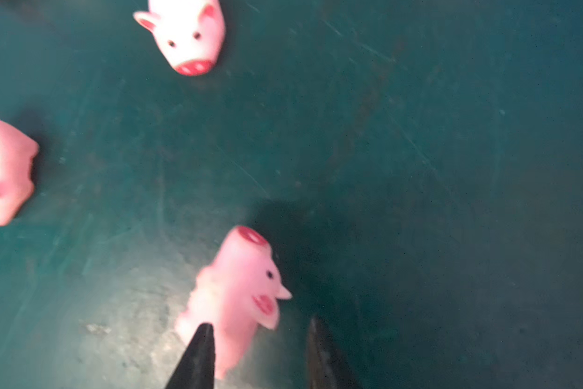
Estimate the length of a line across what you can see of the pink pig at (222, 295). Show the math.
Actual size ≈ 2.9 cm
Edge pixels: (197, 276), (267, 328)
Apparent size = √((267 − 197)² + (328 − 276)²) = 87 px
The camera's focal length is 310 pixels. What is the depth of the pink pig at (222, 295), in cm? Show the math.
Depth = focal length × actual size ÷ apparent size = 310 × 2.9 ÷ 87 = 10.3 cm
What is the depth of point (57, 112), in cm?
16.3
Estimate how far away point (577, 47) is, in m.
0.123
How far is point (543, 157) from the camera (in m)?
0.120
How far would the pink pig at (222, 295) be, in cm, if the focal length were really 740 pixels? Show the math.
Depth = focal length × actual size ÷ apparent size = 740 × 2.9 ÷ 87 = 24.7 cm
